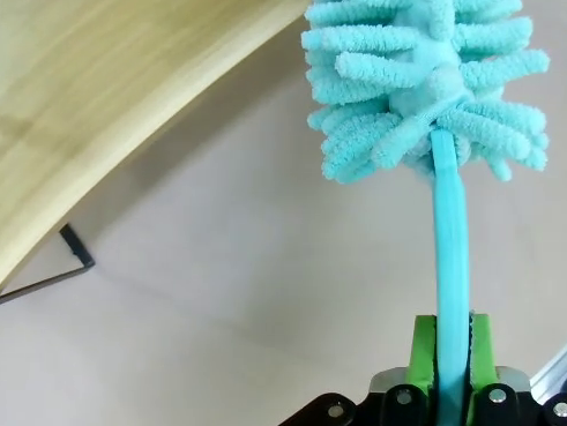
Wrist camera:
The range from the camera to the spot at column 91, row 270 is 294mm.
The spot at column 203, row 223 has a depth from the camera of 322mm.
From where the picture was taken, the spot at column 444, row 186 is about 120mm away.
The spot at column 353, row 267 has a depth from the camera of 360mm.
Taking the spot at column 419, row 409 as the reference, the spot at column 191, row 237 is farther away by 226mm.
